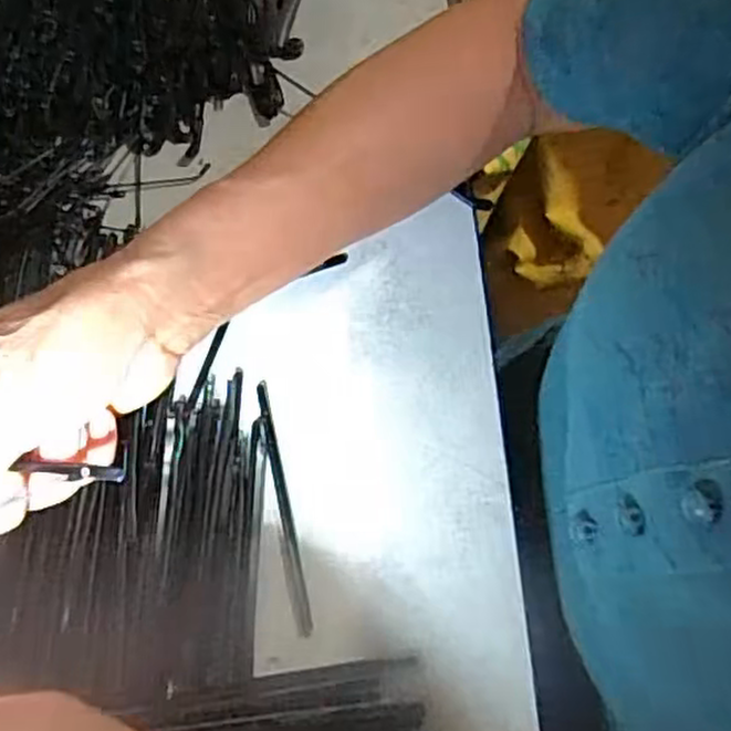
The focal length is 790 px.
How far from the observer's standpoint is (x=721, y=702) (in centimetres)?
25.5

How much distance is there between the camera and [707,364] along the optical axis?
0.258 meters

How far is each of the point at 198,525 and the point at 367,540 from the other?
0.068 meters

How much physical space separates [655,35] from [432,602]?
0.738 feet

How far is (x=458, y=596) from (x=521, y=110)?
19.6cm

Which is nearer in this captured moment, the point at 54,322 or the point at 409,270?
the point at 54,322

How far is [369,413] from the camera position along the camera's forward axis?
13.88 inches

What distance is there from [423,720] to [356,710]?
2.4 centimetres

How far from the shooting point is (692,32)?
0.879ft

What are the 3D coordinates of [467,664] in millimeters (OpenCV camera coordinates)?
(34, 104, 322)

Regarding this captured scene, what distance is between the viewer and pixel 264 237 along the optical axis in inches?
11.27

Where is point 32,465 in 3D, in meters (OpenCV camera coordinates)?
(-0.114, 0.032, 0.267)

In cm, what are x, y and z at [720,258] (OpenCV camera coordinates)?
(10.5, -3.6, 25.1)

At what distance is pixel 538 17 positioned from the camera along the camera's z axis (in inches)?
12.42

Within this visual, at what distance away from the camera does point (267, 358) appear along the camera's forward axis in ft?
1.170

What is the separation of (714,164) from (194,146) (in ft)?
0.805

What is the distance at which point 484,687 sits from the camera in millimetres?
320

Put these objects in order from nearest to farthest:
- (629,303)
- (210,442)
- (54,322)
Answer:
(54,322) → (629,303) → (210,442)

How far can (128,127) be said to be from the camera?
393 millimetres

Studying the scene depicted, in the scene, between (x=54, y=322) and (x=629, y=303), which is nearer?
(x=54, y=322)

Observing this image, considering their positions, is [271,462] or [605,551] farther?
[271,462]

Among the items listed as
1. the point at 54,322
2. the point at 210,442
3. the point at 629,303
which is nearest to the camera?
the point at 54,322

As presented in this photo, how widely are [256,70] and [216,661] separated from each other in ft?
0.928
